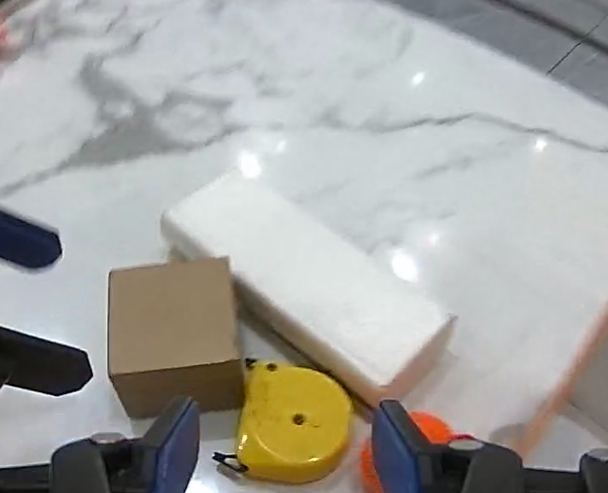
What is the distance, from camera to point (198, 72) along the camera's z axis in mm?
484

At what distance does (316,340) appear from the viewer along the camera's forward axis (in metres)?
0.294

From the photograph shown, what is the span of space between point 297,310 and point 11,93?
0.326m

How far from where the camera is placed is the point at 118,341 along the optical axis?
0.270 meters

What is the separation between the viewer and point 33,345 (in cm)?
16.5

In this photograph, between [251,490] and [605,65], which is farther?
[605,65]

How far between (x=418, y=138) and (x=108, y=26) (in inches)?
11.90

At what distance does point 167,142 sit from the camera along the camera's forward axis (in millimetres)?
428

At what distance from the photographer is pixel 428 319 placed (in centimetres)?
30.1

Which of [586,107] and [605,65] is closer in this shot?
[586,107]

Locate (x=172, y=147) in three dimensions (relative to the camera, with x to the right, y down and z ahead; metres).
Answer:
(-0.089, -0.068, 0.425)

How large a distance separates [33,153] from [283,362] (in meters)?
0.243

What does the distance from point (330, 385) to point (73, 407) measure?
0.129 meters

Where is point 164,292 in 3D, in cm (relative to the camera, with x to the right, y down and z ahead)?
(-6.4, 2.1, 28.7)

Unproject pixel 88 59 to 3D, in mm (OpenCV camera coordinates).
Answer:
(-180, -158, 500)

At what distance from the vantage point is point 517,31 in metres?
1.378

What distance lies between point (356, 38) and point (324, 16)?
0.046m

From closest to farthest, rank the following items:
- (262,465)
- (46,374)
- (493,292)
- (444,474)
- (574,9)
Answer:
(444,474), (46,374), (262,465), (493,292), (574,9)

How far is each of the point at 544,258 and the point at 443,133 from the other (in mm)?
123

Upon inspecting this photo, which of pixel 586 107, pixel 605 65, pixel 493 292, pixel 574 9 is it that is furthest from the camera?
pixel 574 9

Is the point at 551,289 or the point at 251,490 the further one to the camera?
the point at 551,289

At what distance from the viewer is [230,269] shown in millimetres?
296

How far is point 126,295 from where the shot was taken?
0.286 metres
